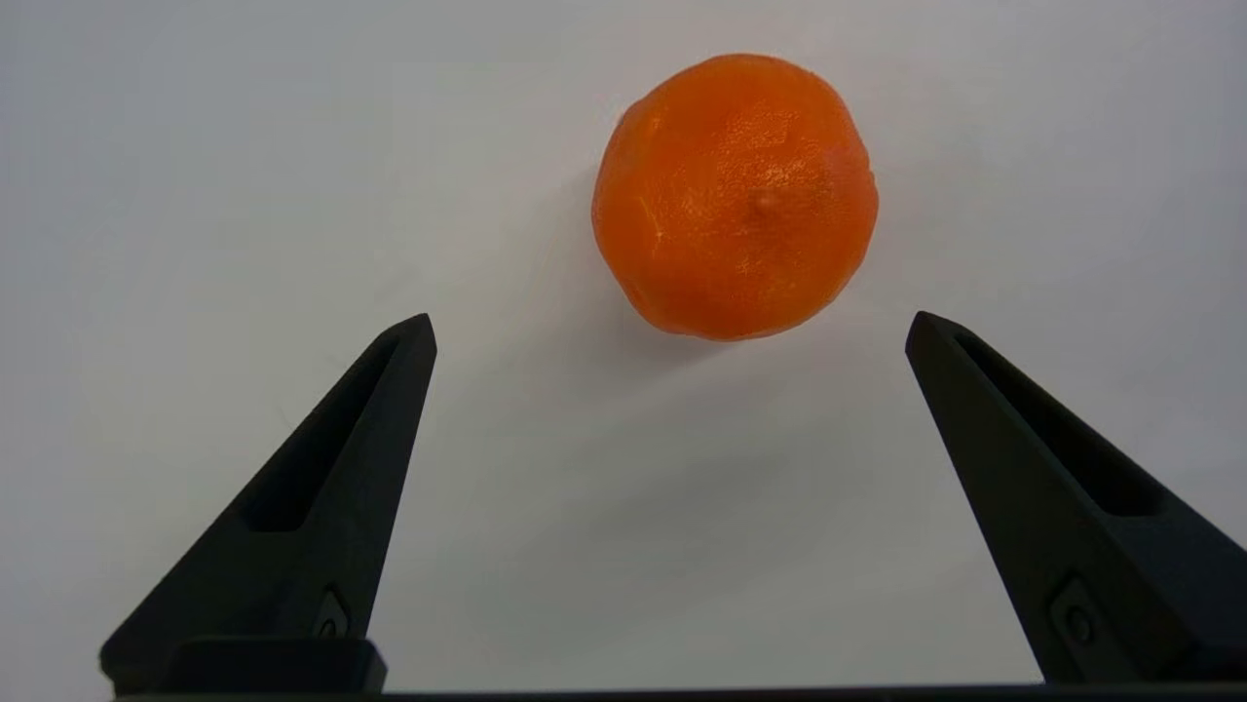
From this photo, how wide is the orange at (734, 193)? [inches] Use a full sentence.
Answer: The real width of the orange at (734, 193) is roughly 2.7 inches.
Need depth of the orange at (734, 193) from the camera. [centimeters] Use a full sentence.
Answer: Measured from the camera, the orange at (734, 193) is 14.0 centimeters away.
